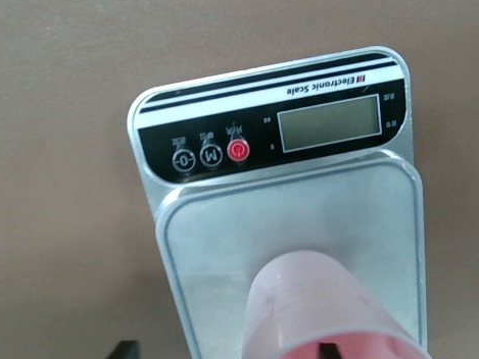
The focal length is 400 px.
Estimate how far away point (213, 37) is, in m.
0.209
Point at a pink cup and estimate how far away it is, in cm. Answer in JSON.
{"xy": [305, 301], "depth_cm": 16.5}
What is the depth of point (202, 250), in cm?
21.4
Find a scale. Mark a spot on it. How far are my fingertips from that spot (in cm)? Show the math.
Where the fingertips would meet: pixel (228, 358), depth ≈ 16.4 cm
Scale: pixel (269, 161), depth ≈ 21.5 cm
Ahead = object depth − fingertip depth = 21.5 − 16.4 = 5.1 cm
Right of the fingertips ≈ 1.9 cm
Down from the fingertips ≈ -8.8 cm
Straight-line distance = √(ahead² + right² + down²) = √(5.1² + 1.9² + (-8.8)²) = 10.3 cm
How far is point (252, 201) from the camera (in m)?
0.210
